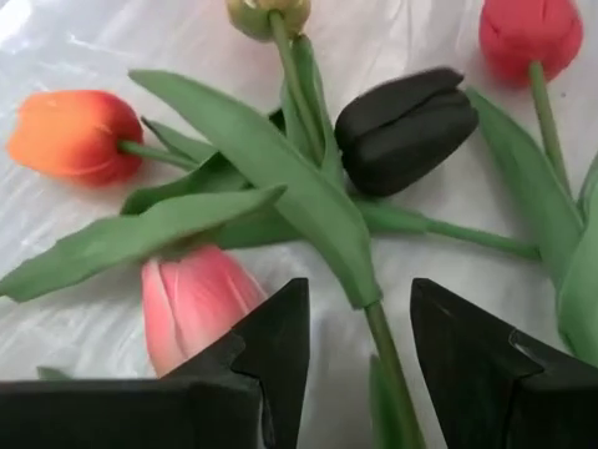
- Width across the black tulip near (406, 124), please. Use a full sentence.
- Side to side, the width of the black tulip near (406, 124) is about 42 mm.
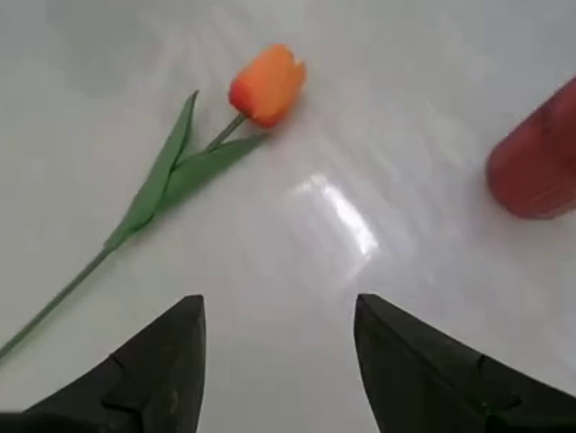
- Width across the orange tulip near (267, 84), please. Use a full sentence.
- Side to side, the width of the orange tulip near (267, 84) is about 40 mm.
